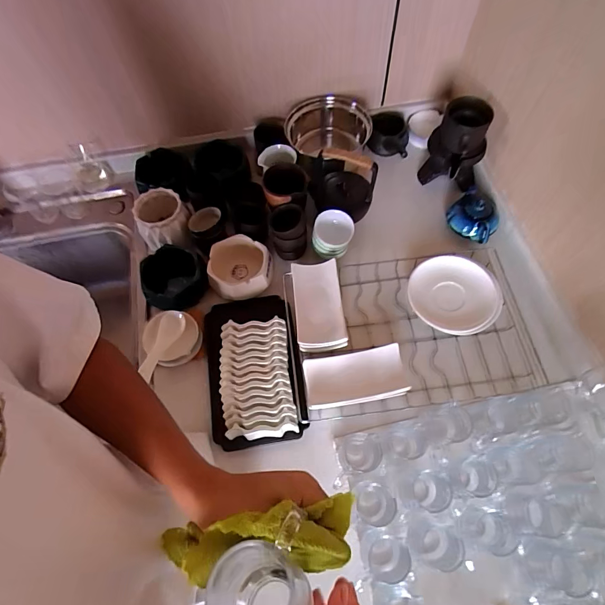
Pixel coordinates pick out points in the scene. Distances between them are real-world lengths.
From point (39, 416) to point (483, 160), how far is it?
0.82 m

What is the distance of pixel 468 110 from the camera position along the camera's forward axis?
0.69 metres

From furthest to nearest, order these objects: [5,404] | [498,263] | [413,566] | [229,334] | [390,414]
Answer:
[498,263] → [229,334] → [390,414] → [413,566] → [5,404]

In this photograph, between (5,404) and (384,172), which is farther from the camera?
(384,172)

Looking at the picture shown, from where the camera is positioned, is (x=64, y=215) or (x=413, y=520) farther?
(x=64, y=215)

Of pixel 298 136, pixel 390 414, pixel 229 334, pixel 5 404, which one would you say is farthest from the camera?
pixel 298 136

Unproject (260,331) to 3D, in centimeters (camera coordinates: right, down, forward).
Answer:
(-6.8, 4.9, 59.6)

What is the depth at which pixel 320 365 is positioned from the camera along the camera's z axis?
561 mm

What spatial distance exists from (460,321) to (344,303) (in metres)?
0.20

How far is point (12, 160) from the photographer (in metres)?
0.80

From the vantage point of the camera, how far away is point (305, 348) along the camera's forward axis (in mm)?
567

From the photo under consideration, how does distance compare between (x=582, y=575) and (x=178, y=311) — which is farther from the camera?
(x=178, y=311)

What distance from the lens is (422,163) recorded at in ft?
2.63

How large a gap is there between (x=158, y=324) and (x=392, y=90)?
0.77 meters

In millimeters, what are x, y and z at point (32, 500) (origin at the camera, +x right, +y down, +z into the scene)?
(-162, 120, 216)

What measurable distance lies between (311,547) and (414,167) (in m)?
0.77

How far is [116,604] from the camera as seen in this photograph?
0.24 metres

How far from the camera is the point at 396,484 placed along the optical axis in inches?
19.11

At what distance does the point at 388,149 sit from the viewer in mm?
812

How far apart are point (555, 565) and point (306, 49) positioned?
983mm

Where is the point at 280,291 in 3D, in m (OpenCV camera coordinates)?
(-0.040, -0.016, 0.678)

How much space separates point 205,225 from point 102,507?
49.6cm

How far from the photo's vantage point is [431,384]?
58.3cm
